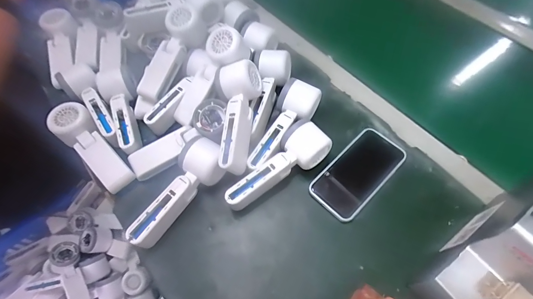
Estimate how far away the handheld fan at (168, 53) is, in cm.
49.1
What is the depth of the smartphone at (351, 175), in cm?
43.7
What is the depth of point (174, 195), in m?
0.377
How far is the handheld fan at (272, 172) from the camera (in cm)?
42.6
